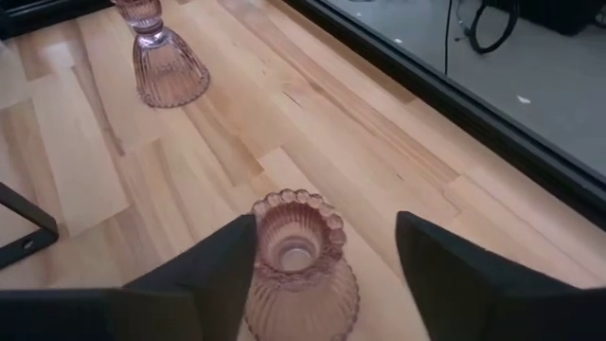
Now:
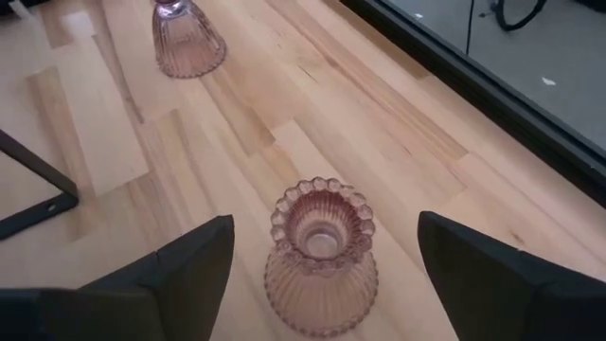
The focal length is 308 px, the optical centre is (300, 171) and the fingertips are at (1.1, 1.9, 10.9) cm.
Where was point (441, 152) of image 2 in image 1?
[432, 175]
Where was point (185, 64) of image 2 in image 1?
[167, 94]
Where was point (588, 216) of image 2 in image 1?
[587, 239]
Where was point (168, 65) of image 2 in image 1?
[149, 95]
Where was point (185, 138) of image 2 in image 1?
[167, 170]
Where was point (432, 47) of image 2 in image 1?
[415, 71]
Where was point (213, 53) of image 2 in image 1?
[196, 82]
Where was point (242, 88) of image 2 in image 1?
[227, 117]
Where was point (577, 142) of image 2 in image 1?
[563, 160]
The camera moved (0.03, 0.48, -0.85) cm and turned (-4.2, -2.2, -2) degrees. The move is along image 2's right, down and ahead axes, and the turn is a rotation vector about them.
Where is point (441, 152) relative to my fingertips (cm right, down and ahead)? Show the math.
Same point in image 1: (432, 175)
Lens distortion: small
With the camera's turn undone = (432, 175) rotated by (4.2, 2.2, 2) degrees = (447, 157)
Shift in x = 447 - 441 = 6 px, too small to triangulate
Depth by eye: about 23.5 cm
Right of the camera = (x - centre x) * depth / focal length = (441 - 300) * 23.5 / 308 = 10.8 cm
Down from the camera = (y - centre y) * depth / focal length = (152 - 171) * 23.5 / 308 = -1.4 cm
Offset = (right, down, depth) - fingertips = (10.8, -1.4, 23.5) - (1.1, 1.9, 10.9) = (9.7, -3.3, 12.6) cm
Would closing now pinch that exact spot? no
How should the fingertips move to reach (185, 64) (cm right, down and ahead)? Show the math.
Same point in image 1: (167, 94)
Lens distortion: small
With the camera's turn undone = (167, 94) rotated by (4.2, 2.2, 2) degrees = (181, 66)
Shift in x = 181 - 185 = -4 px, too small to triangulate
Depth by eye: about 28.6 cm
Right of the camera = (x - centre x) * depth / focal length = (185 - 300) * 28.6 / 308 = -10.7 cm
Down from the camera = (y - centre y) * depth / focal length = (64 - 171) * 28.6 / 308 = -9.9 cm
Offset = (right, down, depth) - fingertips = (-10.7, -9.9, 28.6) - (1.1, 1.9, 10.9) = (-11.8, -11.8, 17.7) cm
Would closing now pinch that exact spot? no
